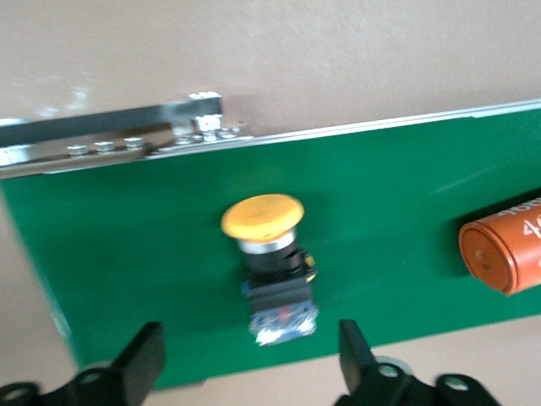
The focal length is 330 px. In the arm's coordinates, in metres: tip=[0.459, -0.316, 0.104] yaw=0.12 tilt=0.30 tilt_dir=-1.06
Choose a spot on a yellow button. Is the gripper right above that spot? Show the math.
Yellow button: at (268, 254)
Spot straight below the gripper: (250, 310)
Gap right in the picture ≈ 0.011 m
Gap up in the picture ≈ 0.030 m
Picture right, in the arm's axes = (cos(yaw), sin(yaw)) = (cos(0.12), sin(0.12)) = (0.993, 0.120)
Picture up, in the arm's axes = (-sin(yaw), cos(yaw)) = (-0.120, 0.993)
Move = gap right × picture right + gap up × picture up = 0.011 × (0.993, 0.120) + 0.030 × (-0.120, 0.993) = (0.007, 0.031) m
New position = tip + move = (0.459, -0.316) + (0.007, 0.031) = (0.466, -0.285) m
Distance to move = √(0.007² + 0.031²) = 0.032 m
Lined up (within 0.02 m)? 0.032 ≥ 0.02, so no
